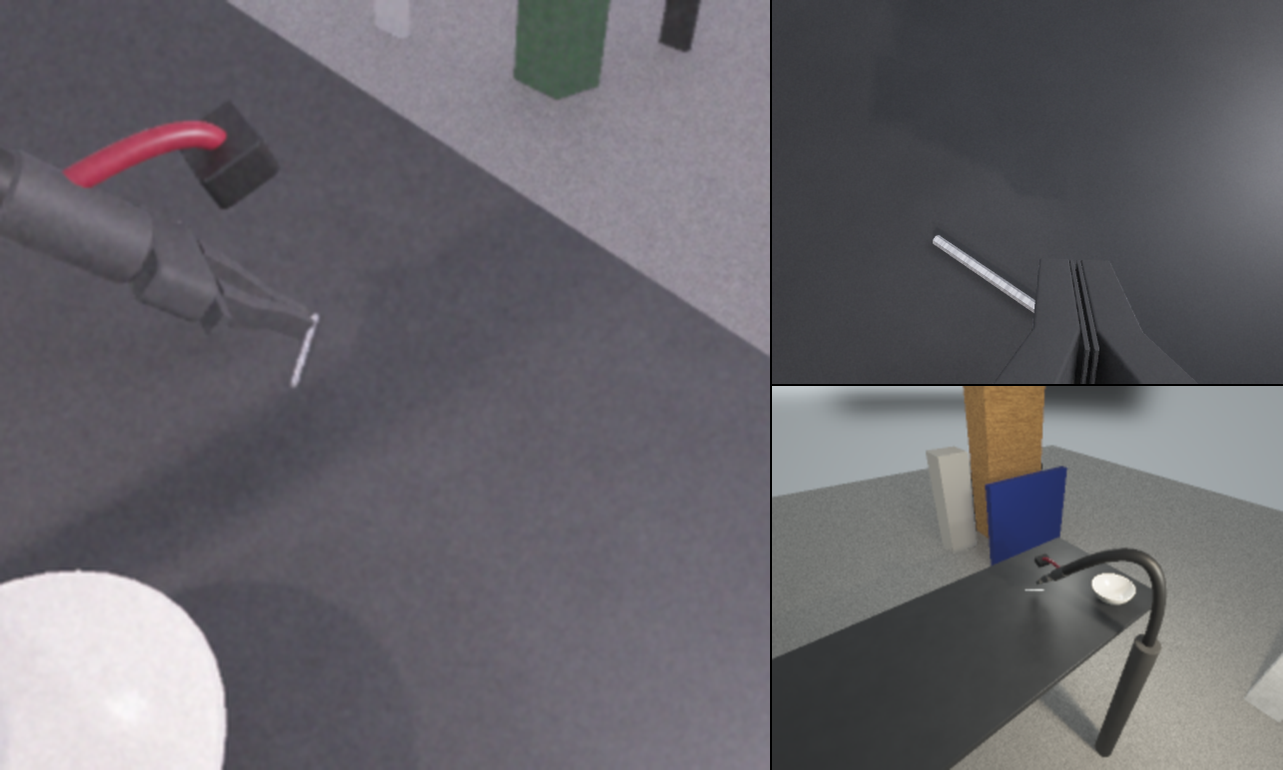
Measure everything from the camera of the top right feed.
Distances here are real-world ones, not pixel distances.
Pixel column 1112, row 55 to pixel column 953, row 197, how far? The direct distance between pixel column 1112, row 55 and pixel column 953, row 197 works out to 9.9 cm.
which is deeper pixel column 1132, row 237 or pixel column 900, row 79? Measured from the camera, the farther of pixel column 1132, row 237 and pixel column 900, row 79 is pixel column 900, row 79.
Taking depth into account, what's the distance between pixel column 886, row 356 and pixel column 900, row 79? The segment joining pixel column 886, row 356 and pixel column 900, row 79 has a length of 12.2 cm.
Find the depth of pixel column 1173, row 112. The camera is separated from pixel column 1173, row 112 by 17.8 cm.
